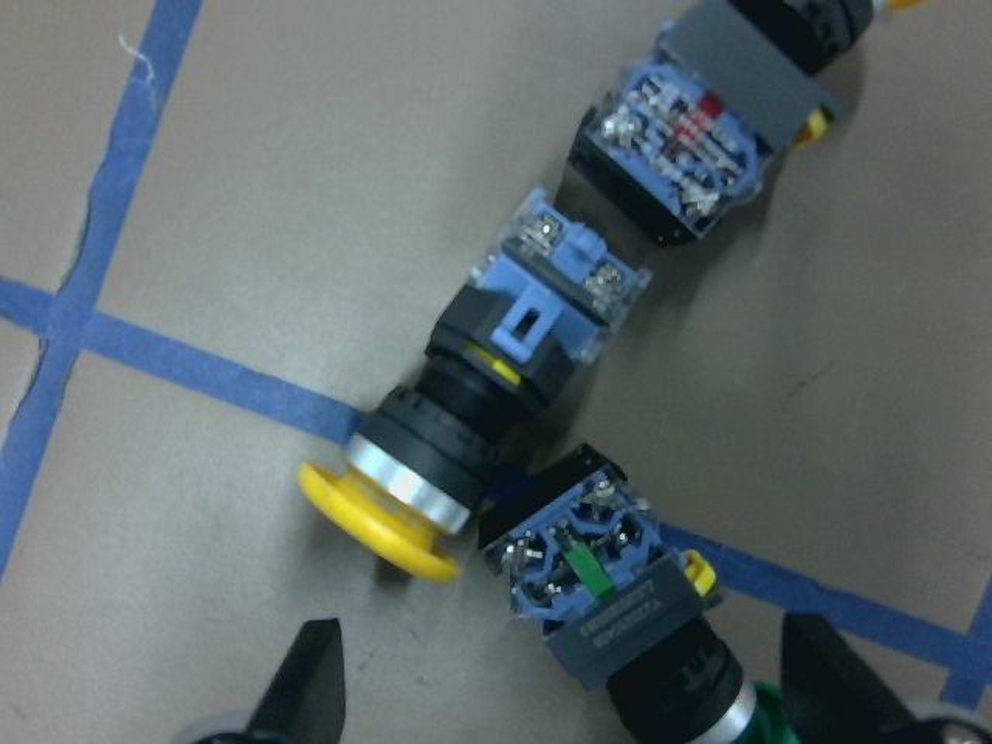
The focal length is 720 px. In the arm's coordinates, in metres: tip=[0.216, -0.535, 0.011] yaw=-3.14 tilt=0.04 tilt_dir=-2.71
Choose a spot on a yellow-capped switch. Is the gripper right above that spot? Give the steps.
Yellow-capped switch: pixel (464, 419)
Where the gripper would land: (555, 631)
Error right in the picture ≈ -0.019 m
Error up in the picture ≈ 0.050 m
Picture right, in the arm's axes = (cos(yaw), sin(yaw)) = (cos(-3.14), sin(-3.14)) = (-1.000, -0.002)
Picture up, in the arm's axes = (-sin(yaw), cos(yaw)) = (0.002, -1.000)
Move = error right × picture right + error up × picture up = -0.019 × (-1.000, -0.002) + 0.050 × (0.002, -1.000) = (0.019, -0.050) m
Goal = tip + move = (0.216, -0.535) + (0.019, -0.050) = (0.235, -0.585) m
Distance to move = √(0.019² + (-0.050)²) = 0.053 m
Lined up (within 0.02 m)? 0.053 ≥ 0.02, so no
